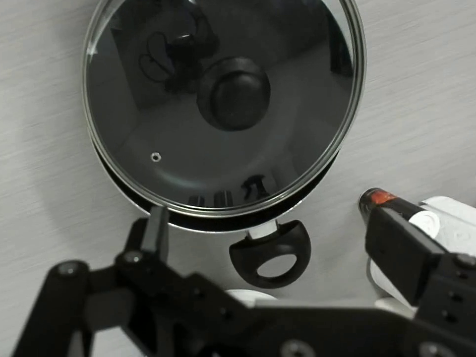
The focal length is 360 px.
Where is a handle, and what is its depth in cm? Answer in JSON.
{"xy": [251, 252], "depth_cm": 38.5}
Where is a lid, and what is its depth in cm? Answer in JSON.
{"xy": [222, 78], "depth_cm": 27.9}
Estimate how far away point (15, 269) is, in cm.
46.3
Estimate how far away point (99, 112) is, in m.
0.320
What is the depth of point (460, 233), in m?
0.411
